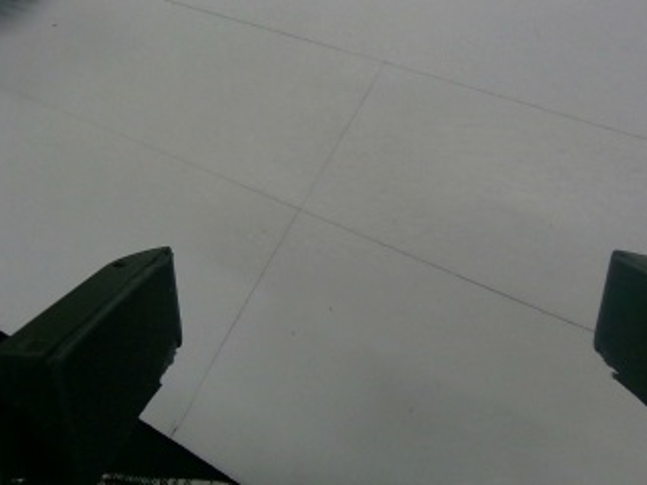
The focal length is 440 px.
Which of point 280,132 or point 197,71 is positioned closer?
point 280,132

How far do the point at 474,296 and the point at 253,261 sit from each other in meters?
0.097

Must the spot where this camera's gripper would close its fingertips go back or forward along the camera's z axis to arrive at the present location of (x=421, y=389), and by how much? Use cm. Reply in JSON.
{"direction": "forward", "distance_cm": 5.7}

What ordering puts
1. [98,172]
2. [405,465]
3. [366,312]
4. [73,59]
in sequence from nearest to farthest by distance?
[405,465] < [366,312] < [98,172] < [73,59]

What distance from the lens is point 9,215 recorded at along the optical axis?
0.232m

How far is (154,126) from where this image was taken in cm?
23.8

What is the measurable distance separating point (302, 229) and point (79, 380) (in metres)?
0.144

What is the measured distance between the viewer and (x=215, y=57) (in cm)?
24.9

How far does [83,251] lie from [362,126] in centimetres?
14.8

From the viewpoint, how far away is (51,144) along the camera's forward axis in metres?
0.245

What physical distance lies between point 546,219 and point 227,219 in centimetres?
14.3

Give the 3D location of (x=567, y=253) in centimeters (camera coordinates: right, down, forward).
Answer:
(10.2, 0.5, 17.7)

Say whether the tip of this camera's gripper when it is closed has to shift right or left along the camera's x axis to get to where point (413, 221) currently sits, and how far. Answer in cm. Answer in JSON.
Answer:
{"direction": "right", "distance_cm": 2.6}

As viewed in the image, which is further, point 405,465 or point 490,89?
point 490,89

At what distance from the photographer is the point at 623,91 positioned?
0.200 meters

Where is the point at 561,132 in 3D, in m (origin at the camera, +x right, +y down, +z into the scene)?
(0.110, -0.051, 0.197)

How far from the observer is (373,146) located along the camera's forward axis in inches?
8.32

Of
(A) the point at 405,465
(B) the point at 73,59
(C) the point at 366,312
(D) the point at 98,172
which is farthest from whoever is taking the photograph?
(B) the point at 73,59

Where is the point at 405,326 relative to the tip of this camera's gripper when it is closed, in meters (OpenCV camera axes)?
(0.019, 0.028, 0.066)

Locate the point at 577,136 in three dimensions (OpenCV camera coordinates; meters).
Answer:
(0.117, -0.049, 0.196)

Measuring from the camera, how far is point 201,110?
237 millimetres

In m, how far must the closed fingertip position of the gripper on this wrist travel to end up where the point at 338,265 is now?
0.081

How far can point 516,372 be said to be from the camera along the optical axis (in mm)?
165

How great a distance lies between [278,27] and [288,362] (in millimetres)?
185

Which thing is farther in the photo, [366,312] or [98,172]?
[98,172]

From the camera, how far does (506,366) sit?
0.545 ft

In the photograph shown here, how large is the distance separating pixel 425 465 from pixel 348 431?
0.031 meters
